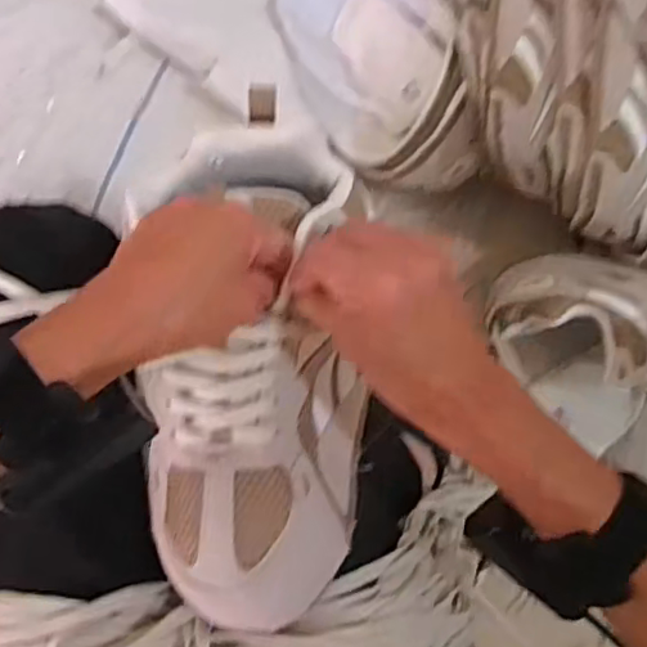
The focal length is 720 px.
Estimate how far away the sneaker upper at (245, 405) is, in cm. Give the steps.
Endpoints: (239, 127), (267, 630)
Actual span ≈ 27.0 cm
Span in the image = sqrt((267 - 239)^2 + (630 - 127)^2) = 504 px
Distance from the camera = focal length * actual span / span in the image = 720 * 27.0 / 504 = 38.6 cm
